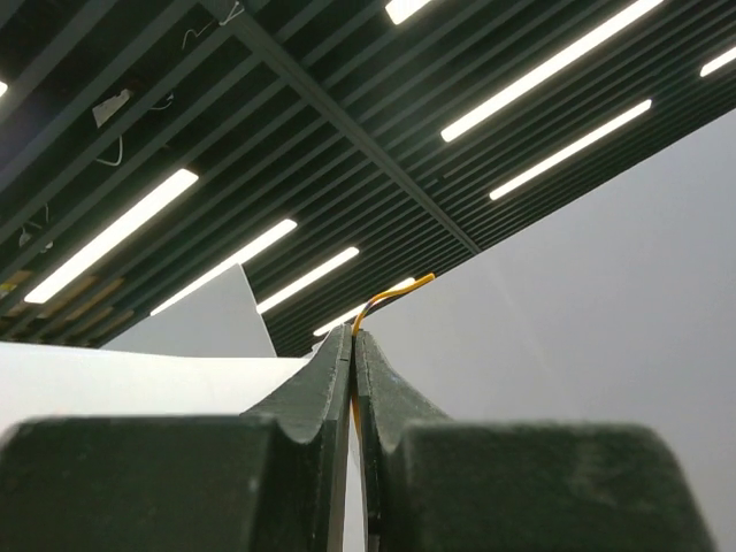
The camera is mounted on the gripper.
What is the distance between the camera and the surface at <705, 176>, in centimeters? Close to 66.2cm.
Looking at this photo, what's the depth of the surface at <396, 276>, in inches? 139.6in or so.
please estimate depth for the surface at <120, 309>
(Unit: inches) Its depth is about 105.7in.
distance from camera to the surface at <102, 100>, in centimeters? 143.5cm, roughly.
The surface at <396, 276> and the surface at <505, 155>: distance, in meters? That's roughly 1.299m.
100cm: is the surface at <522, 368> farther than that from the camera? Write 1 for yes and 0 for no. 0
